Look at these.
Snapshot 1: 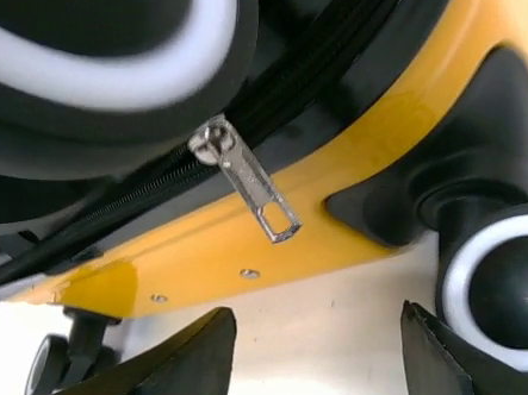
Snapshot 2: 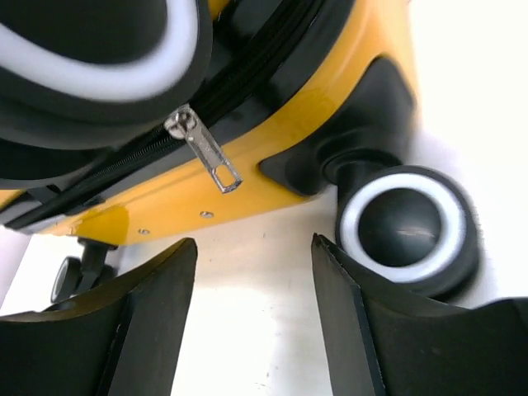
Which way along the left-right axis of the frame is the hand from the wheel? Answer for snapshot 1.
right
